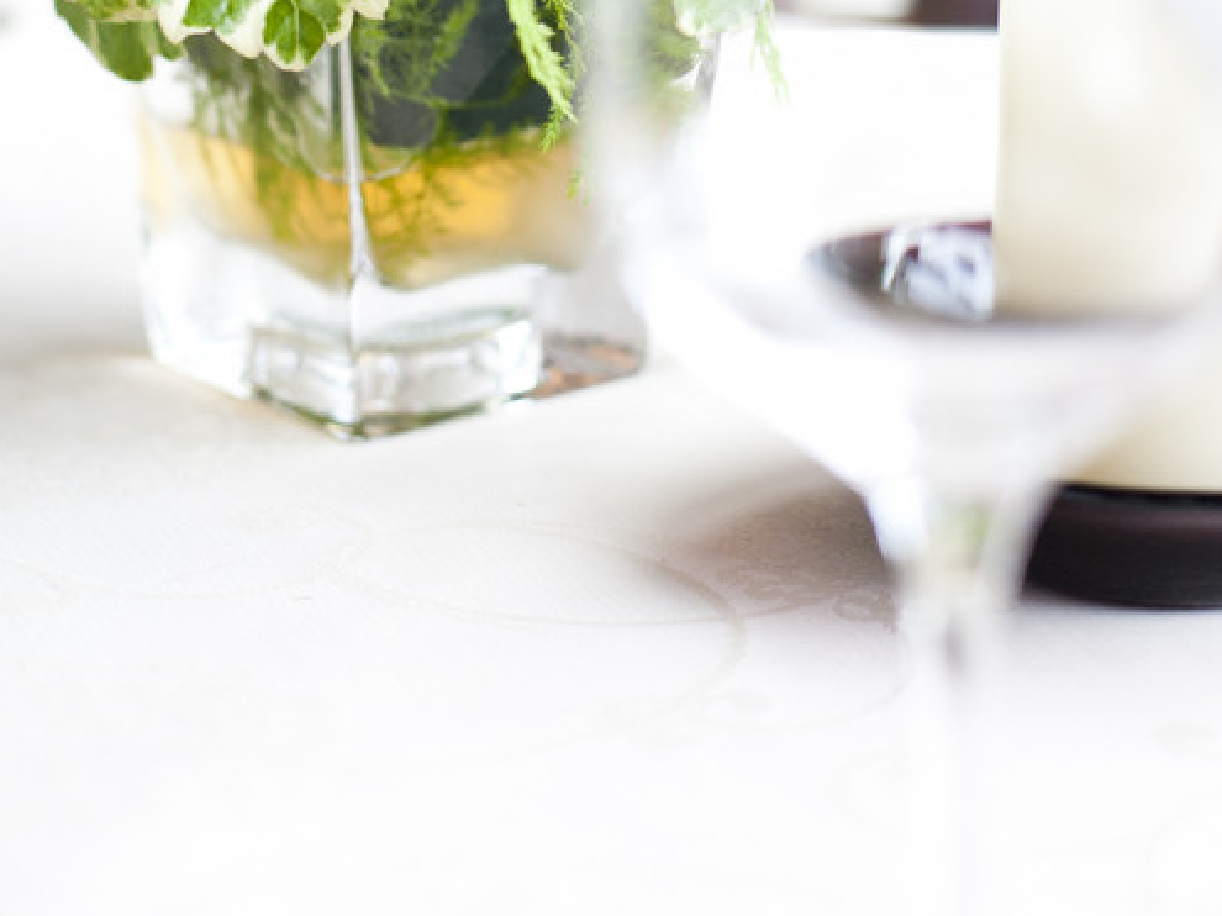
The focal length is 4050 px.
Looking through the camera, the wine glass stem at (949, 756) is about 60.6 cm away.
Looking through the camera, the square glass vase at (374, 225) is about 82.9 cm away.
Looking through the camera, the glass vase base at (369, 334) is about 83.3 cm away.
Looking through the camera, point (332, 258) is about 83.3 cm away.
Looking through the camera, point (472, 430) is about 82.9 cm away.
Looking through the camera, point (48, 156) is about 100.8 cm away.
